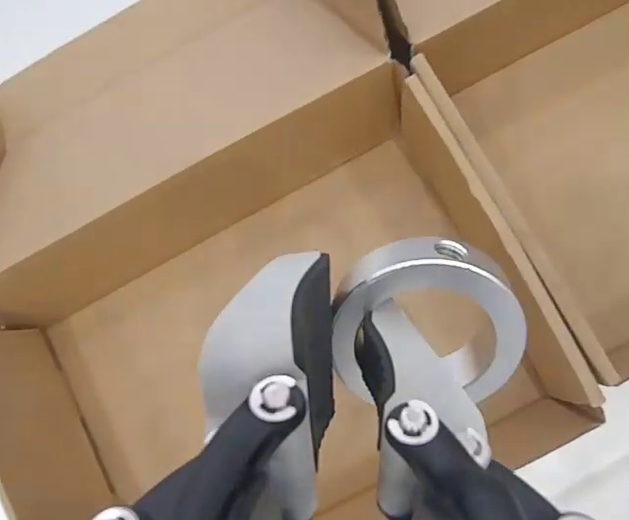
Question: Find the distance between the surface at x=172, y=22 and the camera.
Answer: 43.9 cm

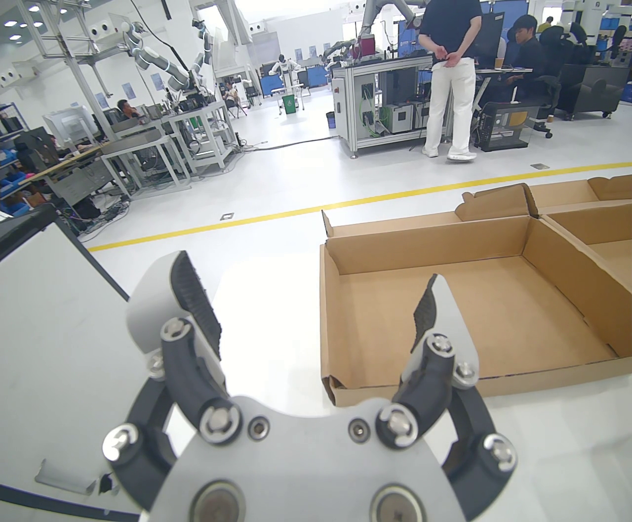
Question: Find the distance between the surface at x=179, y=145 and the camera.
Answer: 328.8 cm

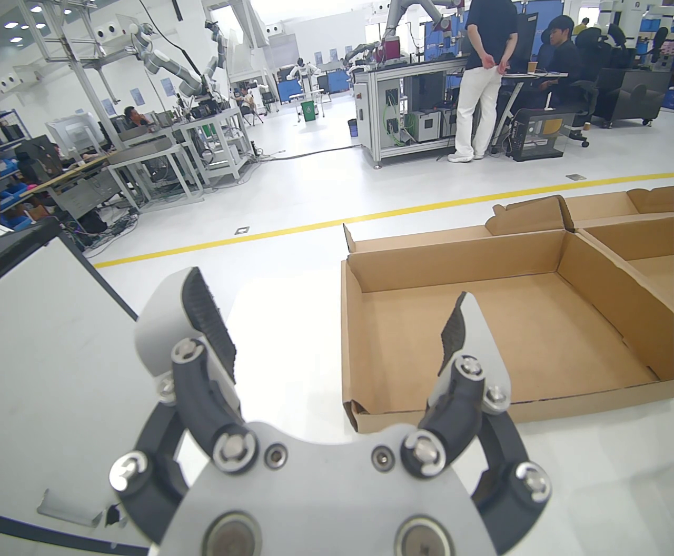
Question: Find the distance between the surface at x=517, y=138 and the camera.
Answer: 242.8 cm

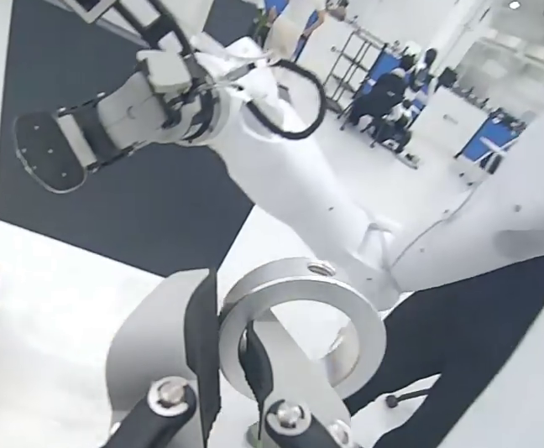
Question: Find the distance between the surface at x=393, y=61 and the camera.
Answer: 575.8 cm

